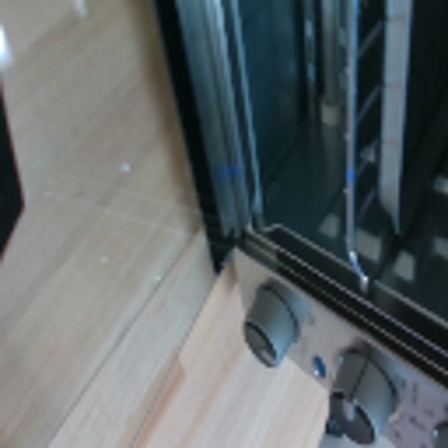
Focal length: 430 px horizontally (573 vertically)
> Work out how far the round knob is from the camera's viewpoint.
279mm
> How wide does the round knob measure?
30mm
